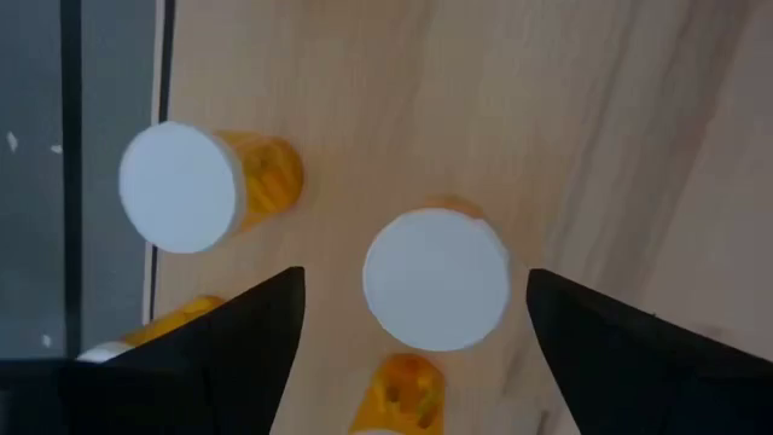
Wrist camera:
Query: What's the offset between my fingertips and the shelf board seen at <580, 121>, per axis of my own frame (mm)? No need to be exact. Positive means right and down and forward.
Result: 87, -35, 109
